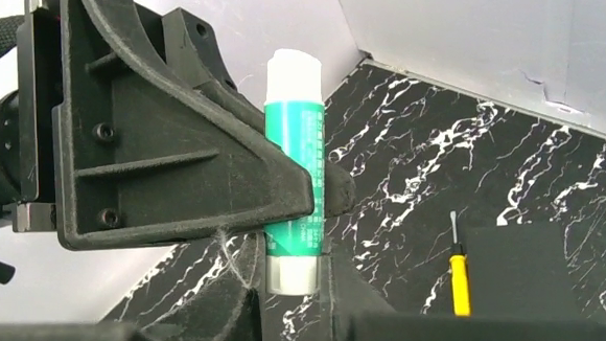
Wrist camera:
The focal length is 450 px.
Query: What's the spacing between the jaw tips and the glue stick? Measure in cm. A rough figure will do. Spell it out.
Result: Five centimetres
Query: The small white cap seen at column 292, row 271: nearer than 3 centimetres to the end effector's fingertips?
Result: Yes
